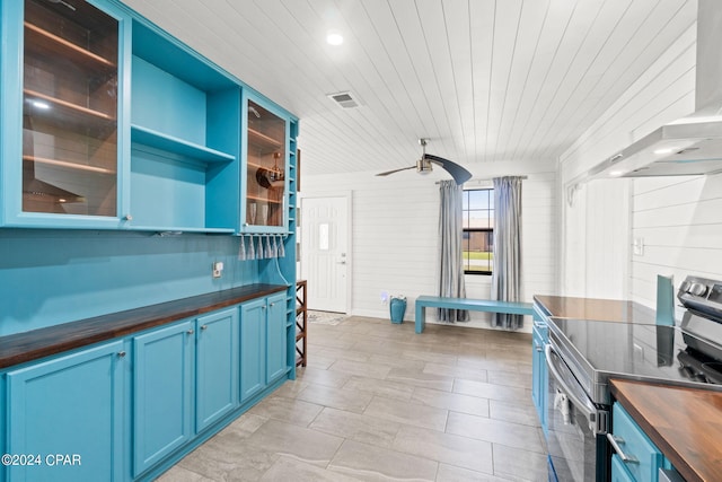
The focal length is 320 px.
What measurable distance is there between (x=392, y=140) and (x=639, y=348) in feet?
10.4

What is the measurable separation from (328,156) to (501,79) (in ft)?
9.19

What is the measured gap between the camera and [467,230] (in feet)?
17.5

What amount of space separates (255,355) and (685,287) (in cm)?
286

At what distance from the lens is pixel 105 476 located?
5.21ft

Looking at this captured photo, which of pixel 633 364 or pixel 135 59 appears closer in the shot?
pixel 633 364

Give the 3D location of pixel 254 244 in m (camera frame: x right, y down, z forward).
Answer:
(-1.01, 0.03, 3.01)

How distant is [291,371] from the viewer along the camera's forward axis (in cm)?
325

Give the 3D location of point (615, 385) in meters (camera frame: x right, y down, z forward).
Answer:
(0.88, 0.50, 1.11)

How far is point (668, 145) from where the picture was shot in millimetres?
1159

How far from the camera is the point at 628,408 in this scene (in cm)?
101

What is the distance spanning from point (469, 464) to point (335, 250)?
171 inches

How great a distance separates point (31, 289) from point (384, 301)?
15.3 ft

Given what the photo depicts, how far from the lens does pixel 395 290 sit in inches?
222

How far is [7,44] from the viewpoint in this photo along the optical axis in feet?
4.26

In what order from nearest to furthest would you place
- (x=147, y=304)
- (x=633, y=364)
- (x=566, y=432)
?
(x=633, y=364), (x=566, y=432), (x=147, y=304)

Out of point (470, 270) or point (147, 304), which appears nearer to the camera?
point (147, 304)

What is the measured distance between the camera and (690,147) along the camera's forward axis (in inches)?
47.9

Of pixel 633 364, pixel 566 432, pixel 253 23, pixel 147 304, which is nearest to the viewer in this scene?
pixel 633 364

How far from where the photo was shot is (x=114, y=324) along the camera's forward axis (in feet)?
5.61

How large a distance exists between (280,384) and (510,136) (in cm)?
371

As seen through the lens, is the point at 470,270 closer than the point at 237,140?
No

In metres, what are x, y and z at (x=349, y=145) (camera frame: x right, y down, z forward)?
(-0.15, -1.25, 4.16)
